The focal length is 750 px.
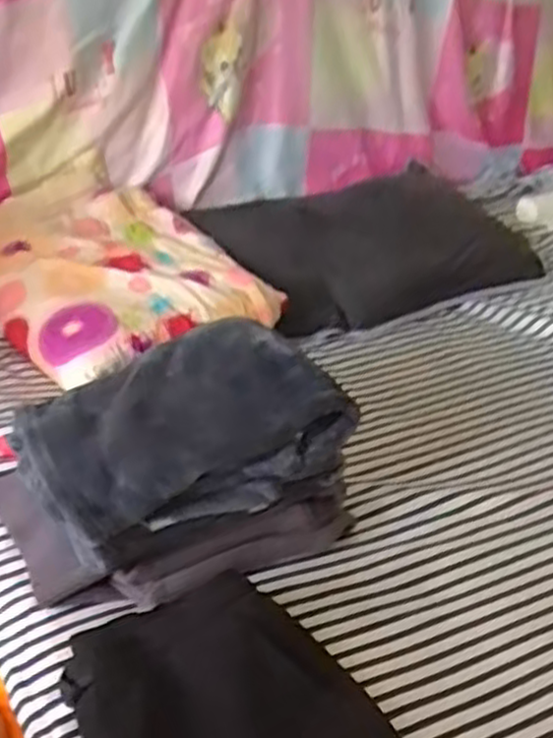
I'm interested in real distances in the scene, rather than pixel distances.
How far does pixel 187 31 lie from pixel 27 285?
1.721 ft

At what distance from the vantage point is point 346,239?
140.4 cm

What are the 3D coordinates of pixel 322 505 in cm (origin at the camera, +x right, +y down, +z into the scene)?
(5.1, 15.2, 82.6)

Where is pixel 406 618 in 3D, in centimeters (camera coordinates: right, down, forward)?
(13.3, 25.2, 73.8)

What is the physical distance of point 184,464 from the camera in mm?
683

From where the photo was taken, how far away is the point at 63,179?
138.4cm

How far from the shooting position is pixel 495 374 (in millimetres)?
1200

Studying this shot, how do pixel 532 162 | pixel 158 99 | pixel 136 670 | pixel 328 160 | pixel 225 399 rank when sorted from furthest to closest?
pixel 532 162, pixel 328 160, pixel 158 99, pixel 225 399, pixel 136 670

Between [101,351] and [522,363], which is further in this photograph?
[522,363]

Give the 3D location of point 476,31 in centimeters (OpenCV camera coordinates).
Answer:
(37.6, -62.0, 163.9)

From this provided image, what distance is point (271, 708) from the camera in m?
0.566

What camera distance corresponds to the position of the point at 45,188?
1.371 metres

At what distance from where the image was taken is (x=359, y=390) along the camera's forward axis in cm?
111.7

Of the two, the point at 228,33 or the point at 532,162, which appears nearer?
the point at 228,33

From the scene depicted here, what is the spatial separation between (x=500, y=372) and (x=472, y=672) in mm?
609

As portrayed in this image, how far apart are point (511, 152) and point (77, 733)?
1597mm

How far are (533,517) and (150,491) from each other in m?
0.491

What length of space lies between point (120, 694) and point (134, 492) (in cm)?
18.2

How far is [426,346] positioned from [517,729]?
0.721 metres

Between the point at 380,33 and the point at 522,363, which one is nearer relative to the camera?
the point at 522,363

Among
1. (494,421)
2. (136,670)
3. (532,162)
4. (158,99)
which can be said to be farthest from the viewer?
(532,162)

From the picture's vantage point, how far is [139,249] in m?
1.233

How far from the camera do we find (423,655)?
697mm
